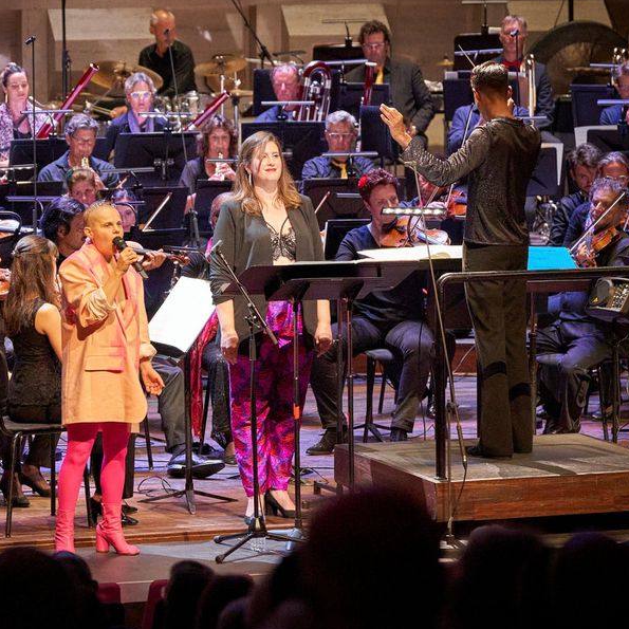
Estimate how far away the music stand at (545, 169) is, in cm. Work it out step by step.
Edge pixels: (547, 141), (543, 196)
Real size ≈ 34.9 cm
Size in pixels = sqrt((547 - 543)^2 + (196 - 141)^2) = 55 px
Focal length ≈ 3150 px
Depth = focal length * real size / size in pixels = 3150 * 34.9 / 55 = 1998.8 cm
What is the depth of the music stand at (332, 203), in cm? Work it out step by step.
Edge pixels: (307, 181), (366, 216)
Real size ≈ 39.3 cm
Size in pixels = sqrt((366 - 307)^2 + (216 - 181)^2) = 69 px
Depth = focal length * real size / size in pixels = 3150 * 39.3 / 69 = 1794.1 cm
